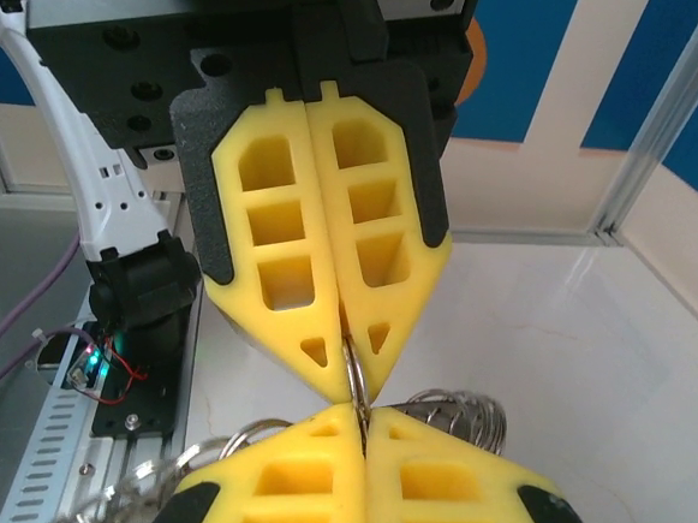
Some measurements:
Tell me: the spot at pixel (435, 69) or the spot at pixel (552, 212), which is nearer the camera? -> I'd say the spot at pixel (435, 69).
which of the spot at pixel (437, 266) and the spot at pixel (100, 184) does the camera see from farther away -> The spot at pixel (100, 184).
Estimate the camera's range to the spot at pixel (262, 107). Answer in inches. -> Its depth is about 3.7 inches.
